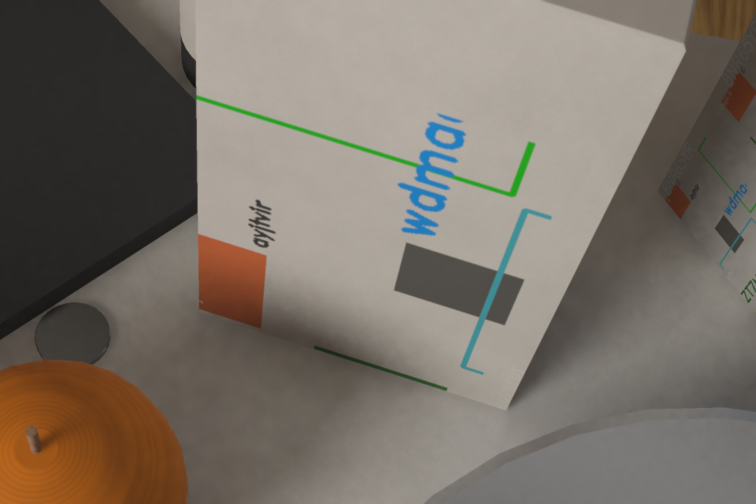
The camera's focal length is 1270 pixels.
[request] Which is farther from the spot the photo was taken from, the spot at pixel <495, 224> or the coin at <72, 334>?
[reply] When the spot at pixel <495, 224> and the coin at <72, 334> are compared by camera distance, the farther is the coin at <72, 334>.
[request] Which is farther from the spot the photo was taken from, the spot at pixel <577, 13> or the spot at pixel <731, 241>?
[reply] When the spot at pixel <577, 13> and the spot at pixel <731, 241> are compared by camera distance, the farther is the spot at pixel <731, 241>.
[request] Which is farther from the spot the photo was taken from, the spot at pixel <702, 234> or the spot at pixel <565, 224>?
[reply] When the spot at pixel <702, 234> and the spot at pixel <565, 224> are compared by camera distance, the farther is the spot at pixel <702, 234>.
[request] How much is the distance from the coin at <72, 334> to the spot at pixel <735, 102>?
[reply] Between the coin at <72, 334> and the spot at pixel <735, 102>, the distance is 203 mm.
